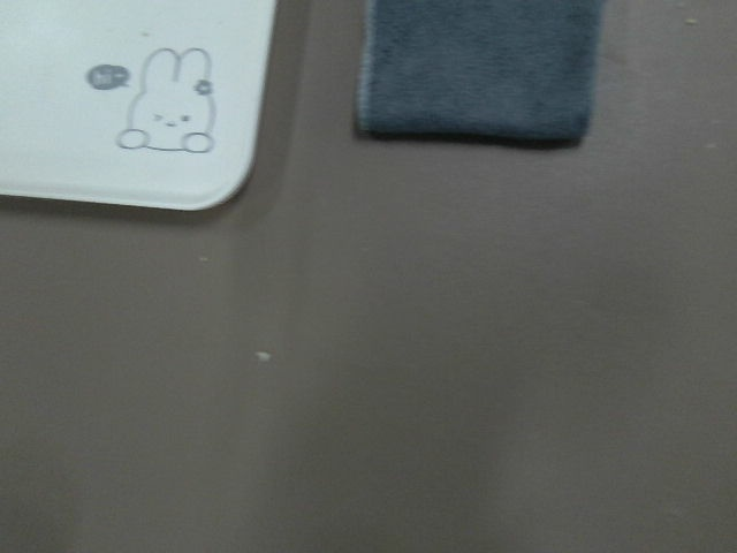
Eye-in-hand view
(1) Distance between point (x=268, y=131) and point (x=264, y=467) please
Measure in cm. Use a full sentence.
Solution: From point (x=268, y=131) to point (x=264, y=467) it is 18.7 cm.
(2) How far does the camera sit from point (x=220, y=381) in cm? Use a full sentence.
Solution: Looking through the camera, point (x=220, y=381) is about 29.6 cm away.
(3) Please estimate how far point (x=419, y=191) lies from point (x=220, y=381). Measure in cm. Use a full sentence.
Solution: The Euclidean distance from point (x=419, y=191) to point (x=220, y=381) measures 15.2 cm.
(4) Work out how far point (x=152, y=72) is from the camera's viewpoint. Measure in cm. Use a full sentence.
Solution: Along the camera's viewing axis, point (x=152, y=72) is 32.0 cm out.
